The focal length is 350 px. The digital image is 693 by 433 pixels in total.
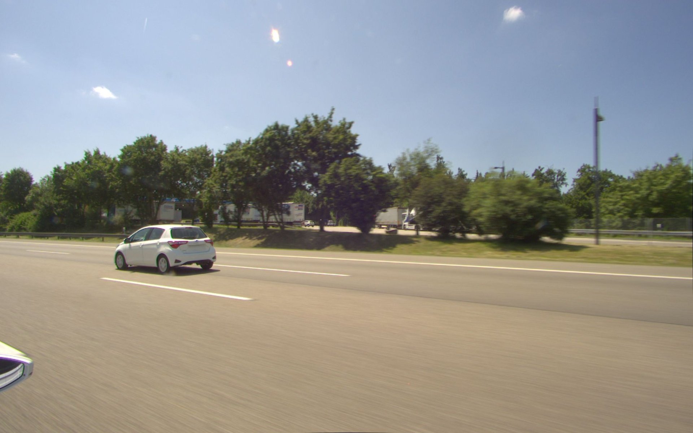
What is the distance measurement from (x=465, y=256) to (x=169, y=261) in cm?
1278

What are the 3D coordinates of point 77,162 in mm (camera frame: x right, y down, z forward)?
(-38739, -8404, 50970)

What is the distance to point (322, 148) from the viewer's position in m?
30.6

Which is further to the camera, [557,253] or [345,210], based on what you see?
[345,210]

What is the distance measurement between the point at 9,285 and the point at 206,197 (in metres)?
28.8

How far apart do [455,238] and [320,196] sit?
10746 millimetres

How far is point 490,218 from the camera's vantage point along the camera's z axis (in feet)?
69.3

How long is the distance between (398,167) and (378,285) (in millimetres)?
22803

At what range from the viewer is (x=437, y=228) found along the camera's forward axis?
2733 centimetres

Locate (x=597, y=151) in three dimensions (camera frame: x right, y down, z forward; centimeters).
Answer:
(1623, -446, 2291)

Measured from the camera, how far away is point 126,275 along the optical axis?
410 inches

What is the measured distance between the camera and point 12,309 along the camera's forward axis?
252 inches

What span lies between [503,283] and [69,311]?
30.2 feet

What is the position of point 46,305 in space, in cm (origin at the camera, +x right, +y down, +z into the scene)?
(-571, 150, 674)

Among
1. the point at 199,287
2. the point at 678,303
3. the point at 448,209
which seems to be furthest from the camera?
the point at 448,209

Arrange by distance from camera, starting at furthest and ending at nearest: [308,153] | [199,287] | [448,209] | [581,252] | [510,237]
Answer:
[308,153] > [448,209] > [510,237] > [581,252] > [199,287]

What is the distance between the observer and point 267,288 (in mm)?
8248

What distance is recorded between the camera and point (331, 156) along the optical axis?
2923 centimetres

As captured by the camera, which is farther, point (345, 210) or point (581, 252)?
point (345, 210)

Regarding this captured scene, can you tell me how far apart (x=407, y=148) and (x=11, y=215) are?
6981cm

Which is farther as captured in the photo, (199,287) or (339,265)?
(339,265)

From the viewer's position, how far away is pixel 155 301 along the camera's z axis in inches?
273

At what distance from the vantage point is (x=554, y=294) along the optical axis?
746 centimetres
